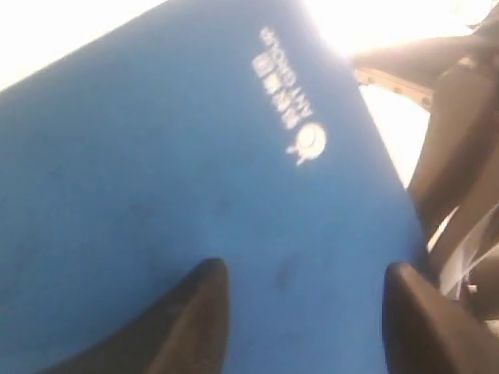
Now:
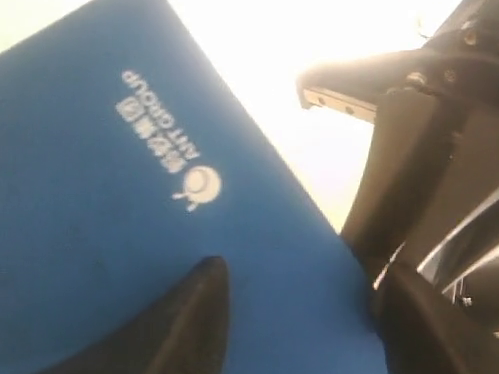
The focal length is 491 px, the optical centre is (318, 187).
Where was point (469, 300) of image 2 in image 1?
[474, 288]
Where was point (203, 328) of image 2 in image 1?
on the gripper
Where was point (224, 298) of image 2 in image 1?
on the gripper
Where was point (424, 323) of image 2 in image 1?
on the gripper
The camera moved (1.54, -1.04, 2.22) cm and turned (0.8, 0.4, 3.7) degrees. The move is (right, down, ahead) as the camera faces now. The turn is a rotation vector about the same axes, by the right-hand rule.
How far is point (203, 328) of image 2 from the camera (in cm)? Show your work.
In image 1: it moves with the camera, so can't triangulate
Estimated depth ~ 9.4 cm
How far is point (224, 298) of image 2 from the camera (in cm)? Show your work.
In image 1: it moves with the camera, so can't triangulate
Estimated depth ~ 11.0 cm
